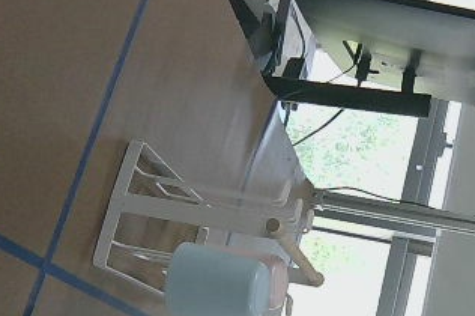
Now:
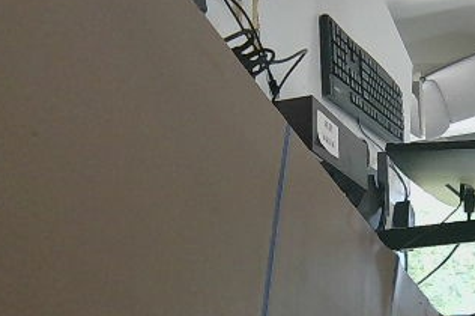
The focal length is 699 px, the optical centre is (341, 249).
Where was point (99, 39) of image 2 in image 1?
out of view
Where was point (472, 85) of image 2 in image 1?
out of view
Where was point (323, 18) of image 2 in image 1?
out of view
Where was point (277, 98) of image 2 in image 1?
out of view
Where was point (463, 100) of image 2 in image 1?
out of view
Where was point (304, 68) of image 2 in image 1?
out of view
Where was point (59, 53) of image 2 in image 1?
out of view
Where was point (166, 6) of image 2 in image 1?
out of view
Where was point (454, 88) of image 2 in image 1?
out of view
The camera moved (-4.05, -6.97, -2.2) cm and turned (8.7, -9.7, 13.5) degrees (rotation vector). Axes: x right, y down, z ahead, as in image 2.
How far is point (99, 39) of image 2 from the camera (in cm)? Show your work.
Match in image 1: out of view, so can't triangulate
Depth ≈ 50.7 cm
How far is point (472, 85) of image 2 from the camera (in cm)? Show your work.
Match in image 1: out of view, so can't triangulate
Depth ≈ 254.0 cm
